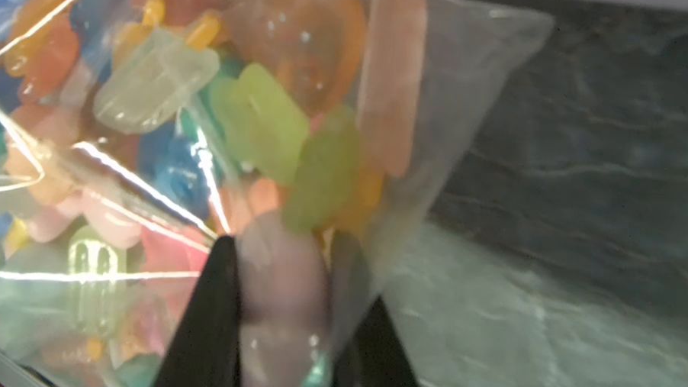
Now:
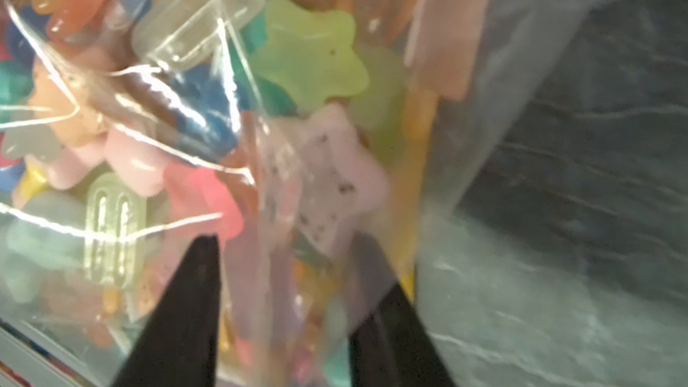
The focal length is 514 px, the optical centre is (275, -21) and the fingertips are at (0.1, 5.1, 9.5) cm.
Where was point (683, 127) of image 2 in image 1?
[623, 186]
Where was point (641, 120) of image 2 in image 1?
[584, 178]
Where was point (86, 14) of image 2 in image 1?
[55, 78]
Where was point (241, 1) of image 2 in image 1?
[194, 69]
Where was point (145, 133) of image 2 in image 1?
[110, 196]
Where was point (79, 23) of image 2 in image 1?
[50, 85]
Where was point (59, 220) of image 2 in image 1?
[44, 271]
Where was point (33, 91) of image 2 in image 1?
[7, 154]
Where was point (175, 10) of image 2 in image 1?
[130, 80]
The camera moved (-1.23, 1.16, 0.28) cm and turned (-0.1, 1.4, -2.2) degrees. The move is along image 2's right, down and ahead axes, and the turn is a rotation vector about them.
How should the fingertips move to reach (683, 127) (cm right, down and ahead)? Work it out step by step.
Same point in image 1: (623, 186)
Lens distortion: small
Corrected for the turn = (623, 186) rotated by (0.1, -1.4, 2.2) degrees = (597, 194)
Parallax in x = 597 - 683 = -86 px
Pixels from centre = 597 - 275 = 322 px
Depth = (focal length × move right - pixels from centre × move ahead) / parallax = (514 × (-1.23) - 322 × 0.28) / (-86) = (-632.22 - 90.16) / (-86) = -722.38 / (-86) = 8.4 cm
Right of the camera = (x - centre x) × depth / focal length = (683 - 275) × 8.4 / 514 = 6.7 cm
Down from the camera = (y - centre y) × depth / focal length = (127 - (-21)) × 8.4 / 514 = 2.4 cm
Offset = (right, down, depth) - fingertips = (6.7, 2.4, 8.4) - (0.1, 5.1, 9.5) = (6.6, -2.7, -1.1) cm
Between the fingers? no
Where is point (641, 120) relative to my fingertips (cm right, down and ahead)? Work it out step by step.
Same point in image 1: (584, 178)
Lens distortion: small
Corrected for the turn = (584, 178) rotated by (0.1, -1.4, 2.2) degrees = (559, 185)
Parallax in x = 559 - 641 = -82 px
Pixels from centre = 559 - 275 = 284 px
Depth = (focal length × move right - pixels from centre × move ahead) / parallax = (514 × (-1.23) - 284 × 0.28) / (-82) = (-632.22 - 79.52) / (-82) = -711.74 / (-82) = 8.7 cm
Right of the camera ≈ 6.2 cm
Down from the camera ≈ 2.2 cm
Offset = (right, down, depth) - fingertips = (6.2, 2.2, 8.7) - (0.1, 5.1, 9.5) = (6.1, -2.9, -0.8) cm
Between the fingers? no
